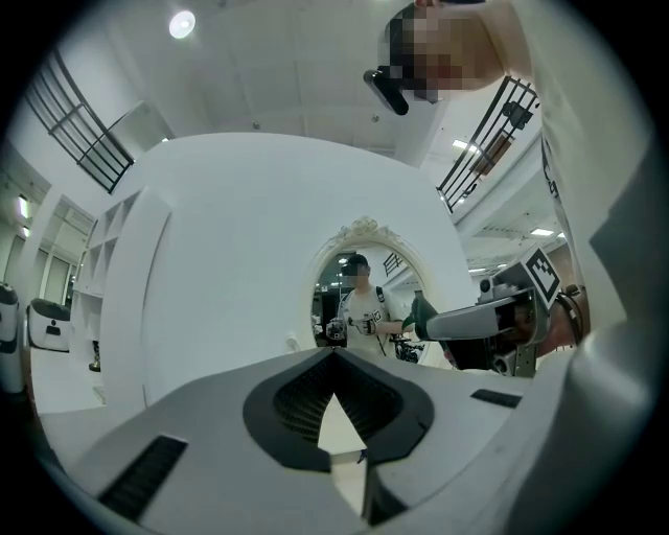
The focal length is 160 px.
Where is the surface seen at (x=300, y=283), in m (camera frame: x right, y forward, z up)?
(-0.128, 0.581, -0.065)

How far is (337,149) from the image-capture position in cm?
89.4

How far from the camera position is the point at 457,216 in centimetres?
253.4

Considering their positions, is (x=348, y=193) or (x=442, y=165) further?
(x=442, y=165)

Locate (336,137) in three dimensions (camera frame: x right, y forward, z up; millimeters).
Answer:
(41, 3739, 3666)

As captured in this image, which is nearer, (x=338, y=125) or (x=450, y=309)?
(x=450, y=309)

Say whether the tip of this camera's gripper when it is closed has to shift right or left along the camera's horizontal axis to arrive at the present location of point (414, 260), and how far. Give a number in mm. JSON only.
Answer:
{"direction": "right", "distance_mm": 315}

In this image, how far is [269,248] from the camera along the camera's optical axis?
24.91 inches

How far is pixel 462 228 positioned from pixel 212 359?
12.209 feet

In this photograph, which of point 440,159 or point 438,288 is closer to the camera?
point 438,288

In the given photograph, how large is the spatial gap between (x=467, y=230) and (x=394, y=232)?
2.883m

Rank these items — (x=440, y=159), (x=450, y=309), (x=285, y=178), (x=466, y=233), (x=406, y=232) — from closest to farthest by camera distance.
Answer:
(x=450, y=309), (x=406, y=232), (x=285, y=178), (x=466, y=233), (x=440, y=159)

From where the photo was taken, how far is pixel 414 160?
3.887 meters

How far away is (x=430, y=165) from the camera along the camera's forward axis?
3892 millimetres

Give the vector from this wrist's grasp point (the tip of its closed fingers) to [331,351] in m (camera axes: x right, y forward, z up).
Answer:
(-0.010, -0.010, -0.005)

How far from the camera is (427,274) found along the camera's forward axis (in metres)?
0.584

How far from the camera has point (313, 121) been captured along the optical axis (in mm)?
3230

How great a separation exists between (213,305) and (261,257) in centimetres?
28.9

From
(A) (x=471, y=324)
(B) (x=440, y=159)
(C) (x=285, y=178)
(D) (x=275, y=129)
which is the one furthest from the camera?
(B) (x=440, y=159)

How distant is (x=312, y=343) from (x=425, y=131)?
5.202m

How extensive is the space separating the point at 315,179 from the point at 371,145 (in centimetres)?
467.8

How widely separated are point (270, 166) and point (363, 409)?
1099mm

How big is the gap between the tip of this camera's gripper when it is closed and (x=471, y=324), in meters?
0.123

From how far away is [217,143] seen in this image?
0.994 m

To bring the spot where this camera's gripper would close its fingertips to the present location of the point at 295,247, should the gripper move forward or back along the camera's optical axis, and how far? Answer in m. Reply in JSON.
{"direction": "forward", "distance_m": 0.524}

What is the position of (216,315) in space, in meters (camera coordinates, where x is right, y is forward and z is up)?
(-0.475, 0.537, -0.197)

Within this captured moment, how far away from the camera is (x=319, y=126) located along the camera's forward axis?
339.7 centimetres
